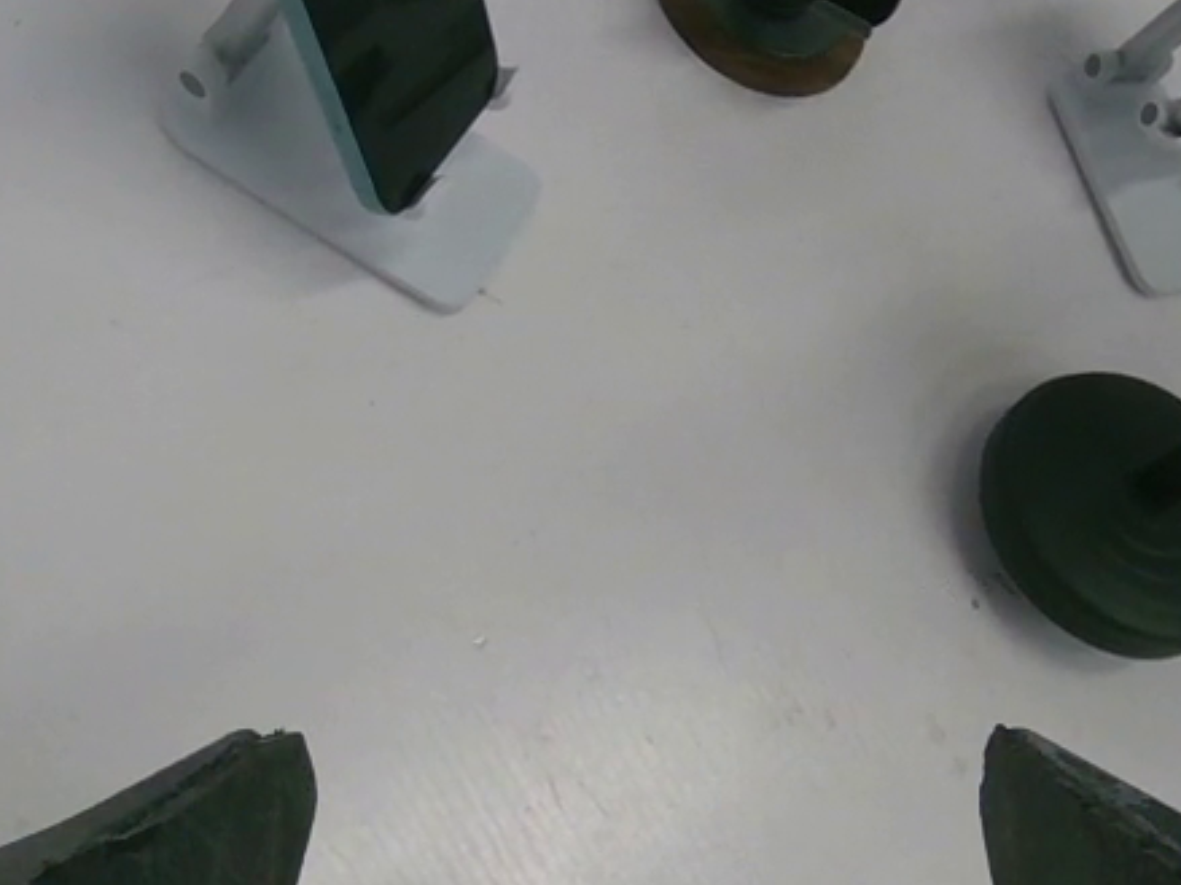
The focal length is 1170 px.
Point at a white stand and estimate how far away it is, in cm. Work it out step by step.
Position in the image: (1152, 203)
Opposite edges: (1141, 30), (1149, 294)
Apparent size = sqrt((1149 - 1141)^2 + (294 - 30)^2) = 264 px
Real size: about 11.2 cm
Distance = focal length * real size / apparent size = 1170 * 11.2 / 264 = 49.6 cm
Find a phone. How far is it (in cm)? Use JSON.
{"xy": [377, 4], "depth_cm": 29.6}
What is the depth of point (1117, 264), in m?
0.502
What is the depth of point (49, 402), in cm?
33.2
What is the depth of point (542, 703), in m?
0.359
